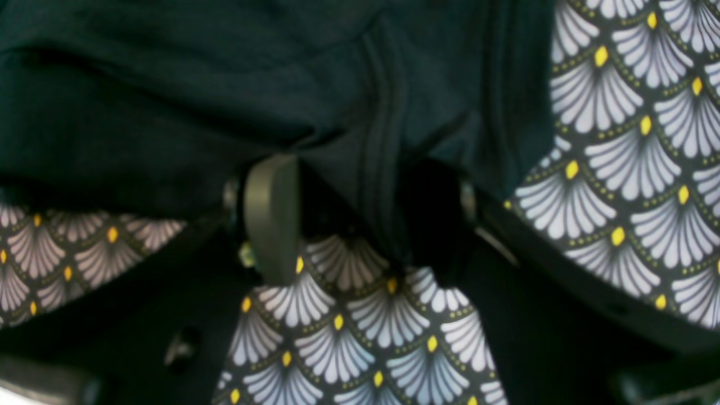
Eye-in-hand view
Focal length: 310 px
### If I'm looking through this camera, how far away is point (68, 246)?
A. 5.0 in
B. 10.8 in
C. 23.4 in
A. 5.0 in

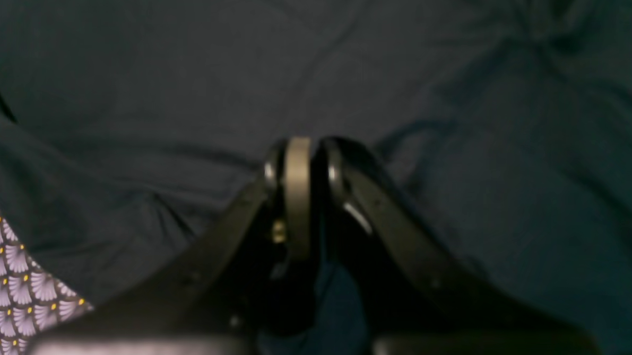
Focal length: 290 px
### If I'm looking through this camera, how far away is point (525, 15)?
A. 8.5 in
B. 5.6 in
A. 8.5 in

